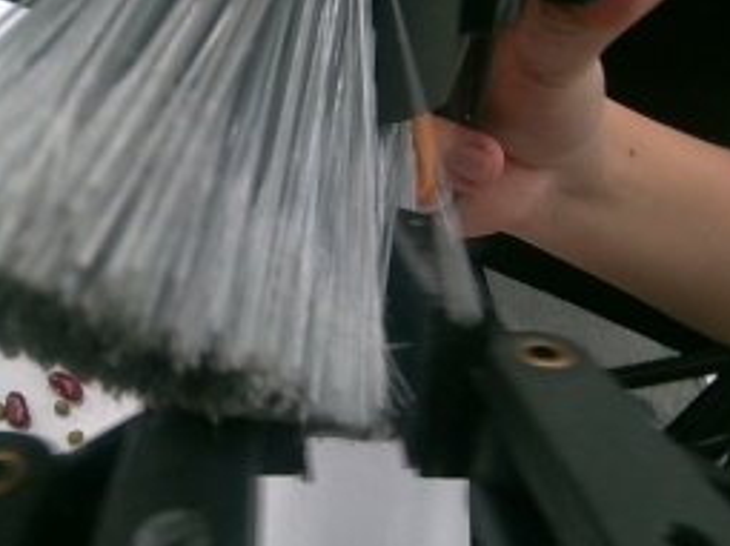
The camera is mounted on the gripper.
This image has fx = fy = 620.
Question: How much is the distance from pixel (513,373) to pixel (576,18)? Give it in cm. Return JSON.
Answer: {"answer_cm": 11.0}

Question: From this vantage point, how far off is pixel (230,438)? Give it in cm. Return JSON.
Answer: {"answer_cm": 6.4}

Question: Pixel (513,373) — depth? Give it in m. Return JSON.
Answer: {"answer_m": 0.075}

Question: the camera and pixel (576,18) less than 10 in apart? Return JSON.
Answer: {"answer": true}

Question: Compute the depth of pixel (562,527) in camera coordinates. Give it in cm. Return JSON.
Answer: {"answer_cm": 6.0}

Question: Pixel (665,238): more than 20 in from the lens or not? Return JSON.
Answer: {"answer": false}

